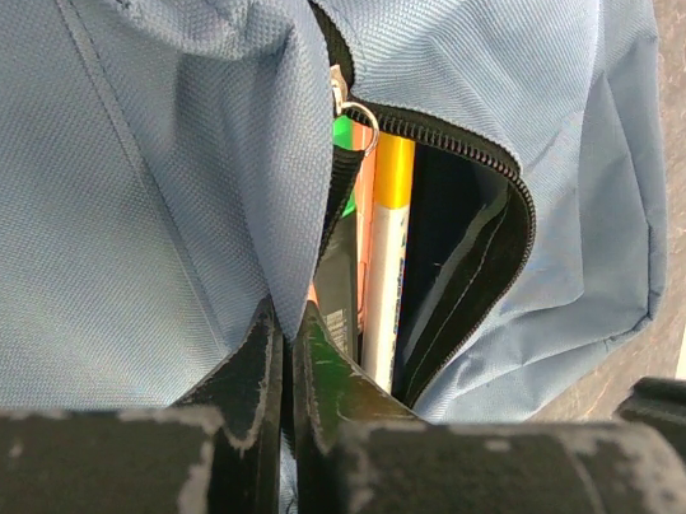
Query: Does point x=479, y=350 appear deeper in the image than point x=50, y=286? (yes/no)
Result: Yes.
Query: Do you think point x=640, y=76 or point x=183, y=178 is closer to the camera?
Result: Point x=183, y=178.
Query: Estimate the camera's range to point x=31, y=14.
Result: 0.123 m.
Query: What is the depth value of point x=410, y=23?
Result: 0.154 m.
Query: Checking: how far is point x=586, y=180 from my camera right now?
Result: 0.290 m.
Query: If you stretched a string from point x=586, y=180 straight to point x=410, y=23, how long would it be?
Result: 0.174 m.
